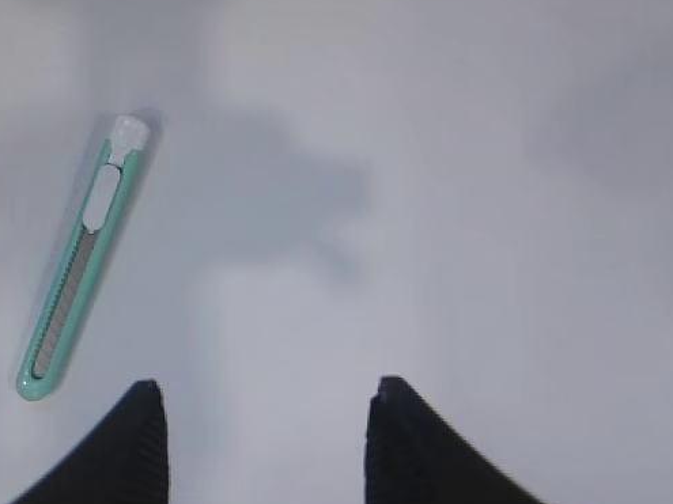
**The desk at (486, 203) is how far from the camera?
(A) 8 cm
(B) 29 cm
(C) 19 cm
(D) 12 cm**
B

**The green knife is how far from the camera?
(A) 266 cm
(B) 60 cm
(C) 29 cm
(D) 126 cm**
C

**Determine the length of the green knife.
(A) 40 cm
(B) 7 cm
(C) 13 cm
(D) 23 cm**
C

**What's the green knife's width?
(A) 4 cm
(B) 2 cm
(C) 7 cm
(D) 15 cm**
B

